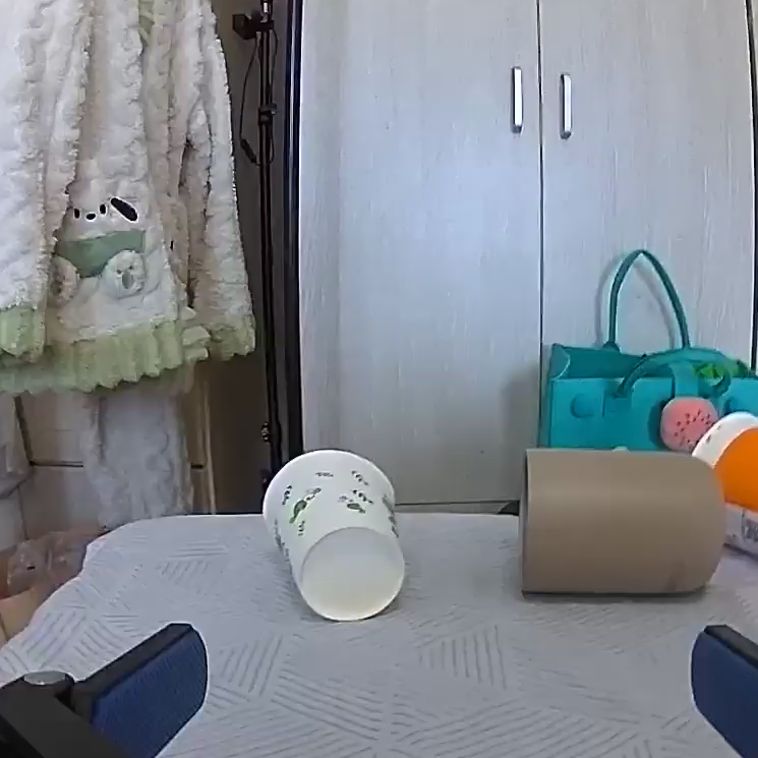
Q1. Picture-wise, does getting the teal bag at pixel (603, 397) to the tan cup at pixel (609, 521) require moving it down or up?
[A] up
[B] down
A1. B

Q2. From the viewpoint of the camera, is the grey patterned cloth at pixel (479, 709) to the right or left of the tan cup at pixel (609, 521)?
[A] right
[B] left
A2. B

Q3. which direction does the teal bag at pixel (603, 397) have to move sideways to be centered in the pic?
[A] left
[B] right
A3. A

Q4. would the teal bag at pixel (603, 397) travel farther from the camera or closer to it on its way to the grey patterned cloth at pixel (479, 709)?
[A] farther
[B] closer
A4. B

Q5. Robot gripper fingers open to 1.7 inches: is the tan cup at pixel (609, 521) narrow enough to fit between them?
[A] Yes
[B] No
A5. B

